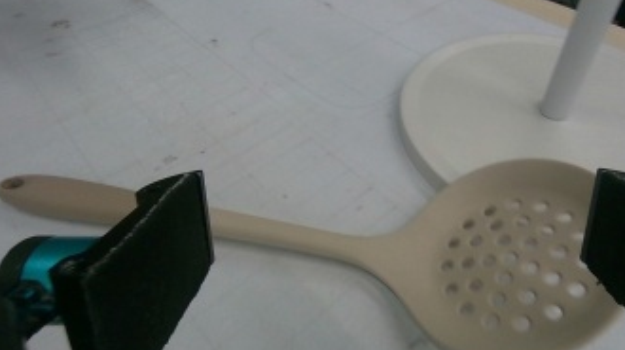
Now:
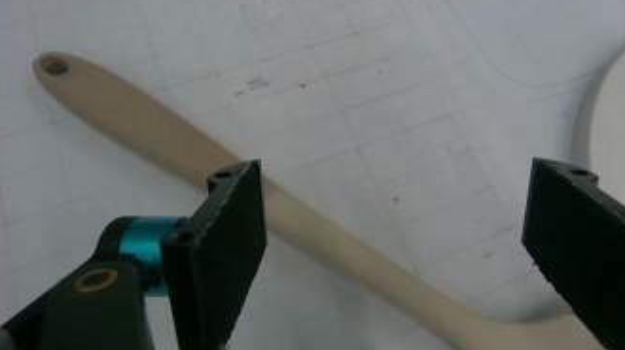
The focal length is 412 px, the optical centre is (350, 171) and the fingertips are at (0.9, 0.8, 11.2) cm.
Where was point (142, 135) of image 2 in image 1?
[88, 204]
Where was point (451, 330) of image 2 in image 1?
[345, 253]
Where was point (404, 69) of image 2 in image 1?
[271, 122]
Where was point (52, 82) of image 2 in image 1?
[12, 194]
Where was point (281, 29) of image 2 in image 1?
[179, 125]
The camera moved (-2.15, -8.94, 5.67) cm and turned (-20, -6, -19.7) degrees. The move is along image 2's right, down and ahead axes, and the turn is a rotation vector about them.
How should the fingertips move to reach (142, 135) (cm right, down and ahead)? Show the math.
Same point in image 1: (88, 204)
Lens distortion: small
With the camera's turn undone = (88, 204) rotated by (20, 6, 19.7) degrees = (158, -24)
Shift in y = -24 - 135 = -159 px
Pixels from centre = -24 - 171 = -195 px
Depth = (focal length * move down - pixels from centre * move ahead) / shift = (412 * (-8.94) - (-195) * 5.67) / (-159) = (-3683.28 - (-1105.65)) / (-159) = -2577.63 / (-159) = 16.2 cm
Right of the camera = (x - centre x) * depth / focal length = (142 - 350) * 16.2 / 412 = -8.2 cm
Down from the camera = (y - centre y) * depth / focal length = (135 - 171) * 16.2 / 412 = -1.4 cm
Offset = (right, down, depth) - fingertips = (-8.2, -1.4, 16.2) - (0.9, 0.8, 11.2) = (-9.1, -2.2, 5.0) cm
Between the fingers? no
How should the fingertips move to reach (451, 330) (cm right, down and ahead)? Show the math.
Same point in image 1: (345, 253)
Lens distortion: small
With the camera's turn undone = (345, 253) rotated by (20, 6, 19.7) degrees = (385, 111)
Shift in y = 111 - 330 = -219 px
Pixels from centre = 111 - 171 = -60 px
Depth = (focal length * move down - pixels from centre * move ahead) / shift = (412 * (-8.94) - (-60) * 5.67) / (-219) = (-3683.28 - (-340.2)) / (-219) = -3343.08 / (-219) = 15.3 cm
Right of the camera = (x - centre x) * depth / focal length = (451 - 350) * 15.3 / 412 = 3.8 cm
Down from the camera = (y - centre y) * depth / focal length = (330 - 171) * 15.3 / 412 = 5.9 cm
Offset = (right, down, depth) - fingertips = (3.8, 5.9, 15.3) - (0.9, 0.8, 11.2) = (2.9, 5.1, 4.1) cm
Between the fingers? no
